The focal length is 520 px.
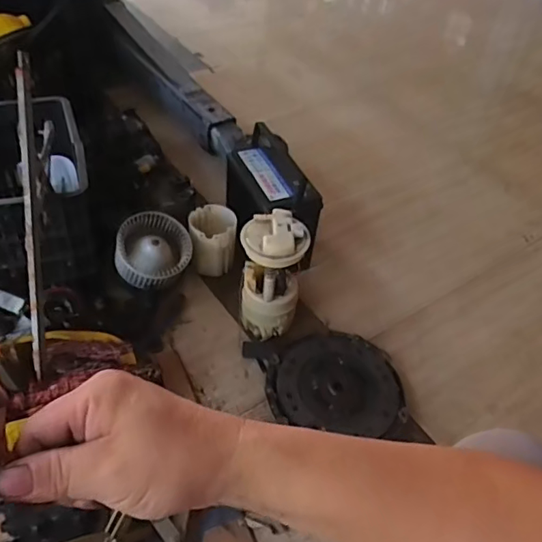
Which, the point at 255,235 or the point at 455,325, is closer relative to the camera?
the point at 255,235

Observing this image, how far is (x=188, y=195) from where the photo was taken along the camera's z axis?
1.171 meters

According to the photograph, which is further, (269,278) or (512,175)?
(512,175)

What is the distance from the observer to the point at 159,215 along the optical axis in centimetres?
106.4

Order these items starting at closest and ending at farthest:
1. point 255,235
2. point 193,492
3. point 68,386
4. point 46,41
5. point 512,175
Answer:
1. point 193,492
2. point 68,386
3. point 255,235
4. point 46,41
5. point 512,175

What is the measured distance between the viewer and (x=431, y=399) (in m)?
1.000

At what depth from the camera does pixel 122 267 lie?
40.43 inches

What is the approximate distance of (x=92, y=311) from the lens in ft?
3.279

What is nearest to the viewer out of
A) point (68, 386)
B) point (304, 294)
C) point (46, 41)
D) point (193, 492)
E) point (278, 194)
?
point (193, 492)

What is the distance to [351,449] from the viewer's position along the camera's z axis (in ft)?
0.949

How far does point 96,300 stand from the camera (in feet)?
3.401

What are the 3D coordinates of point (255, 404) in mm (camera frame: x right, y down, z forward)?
(-27, 238, 934)

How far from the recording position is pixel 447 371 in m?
1.056

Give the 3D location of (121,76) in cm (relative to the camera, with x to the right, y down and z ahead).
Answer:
(-49.1, -64.2, 172.6)

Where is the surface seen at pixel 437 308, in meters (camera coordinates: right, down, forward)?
(0.373, 0.085, 1.178)

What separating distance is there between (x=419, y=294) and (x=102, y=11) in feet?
4.374

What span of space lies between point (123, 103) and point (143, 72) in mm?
154

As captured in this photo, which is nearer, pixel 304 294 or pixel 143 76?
pixel 304 294

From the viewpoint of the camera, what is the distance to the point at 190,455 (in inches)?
10.42

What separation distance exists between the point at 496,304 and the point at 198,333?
2.285 ft

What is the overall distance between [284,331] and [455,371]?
355 mm

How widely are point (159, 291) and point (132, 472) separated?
796 millimetres

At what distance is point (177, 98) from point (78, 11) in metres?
0.334
